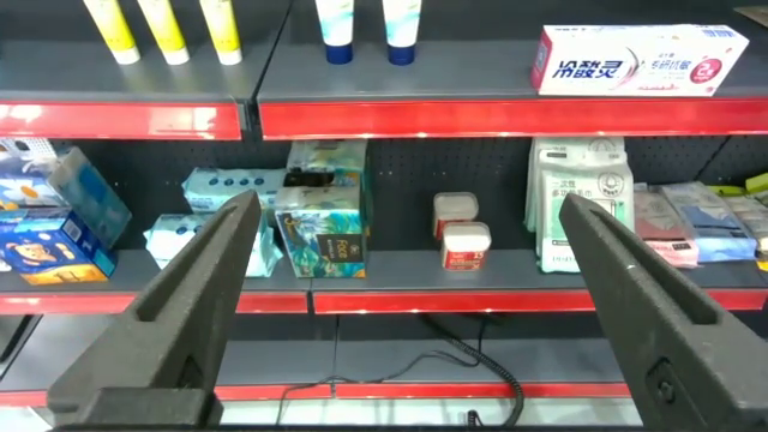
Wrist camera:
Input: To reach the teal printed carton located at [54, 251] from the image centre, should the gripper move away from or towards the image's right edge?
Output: away from
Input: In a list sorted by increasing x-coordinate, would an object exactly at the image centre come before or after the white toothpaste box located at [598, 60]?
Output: before
